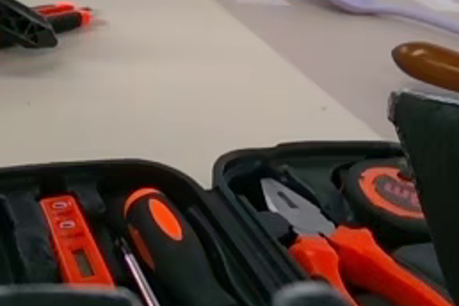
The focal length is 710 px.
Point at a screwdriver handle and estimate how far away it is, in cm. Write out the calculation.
Pixel: (168, 246)
Edge pixels: (153, 273), (197, 240)
Span in the image = √((197 - 153)² + (273 - 240)²) = 55 px
Physical span ≈ 2.3 cm
Distance = focal length × physical span / span in the image = 710 × 2.3 / 55 = 29.7 cm
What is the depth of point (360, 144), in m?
0.387
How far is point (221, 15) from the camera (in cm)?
65.4
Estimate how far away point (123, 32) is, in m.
0.578
